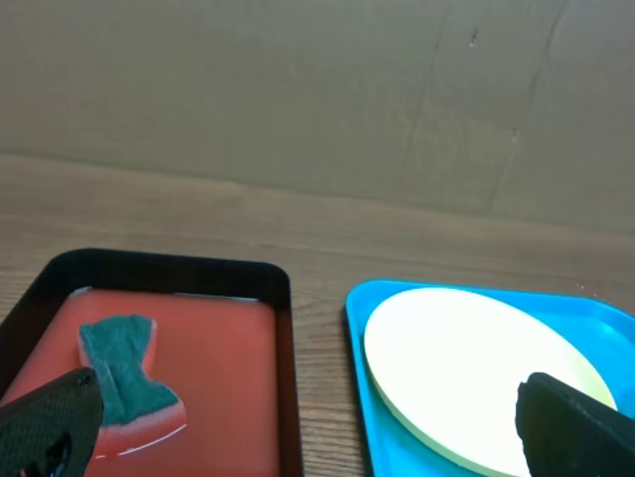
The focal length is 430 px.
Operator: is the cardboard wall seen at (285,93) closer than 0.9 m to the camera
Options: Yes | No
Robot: Yes
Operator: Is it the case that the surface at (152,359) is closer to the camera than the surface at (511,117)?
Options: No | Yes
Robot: Yes
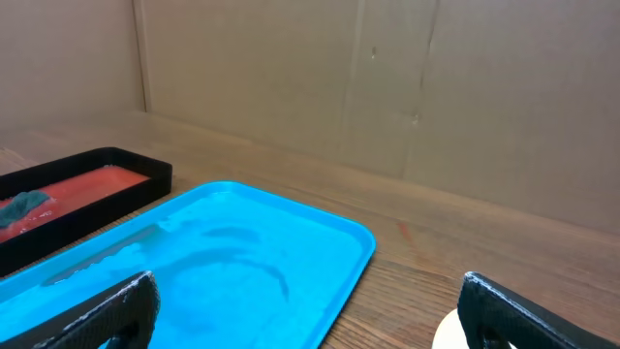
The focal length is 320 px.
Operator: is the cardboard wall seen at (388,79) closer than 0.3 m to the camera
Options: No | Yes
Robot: No
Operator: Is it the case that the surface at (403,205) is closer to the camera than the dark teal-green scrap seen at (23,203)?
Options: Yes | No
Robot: No
